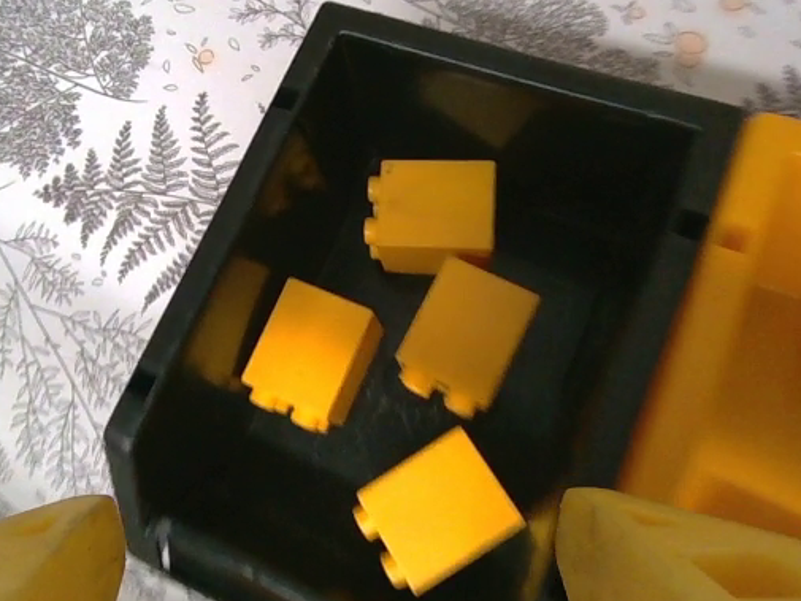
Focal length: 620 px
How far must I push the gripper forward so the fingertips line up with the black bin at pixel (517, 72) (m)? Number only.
0.107
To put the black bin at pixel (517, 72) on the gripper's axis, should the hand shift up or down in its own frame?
up
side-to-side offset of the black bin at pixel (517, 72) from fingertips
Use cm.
right: 5.0
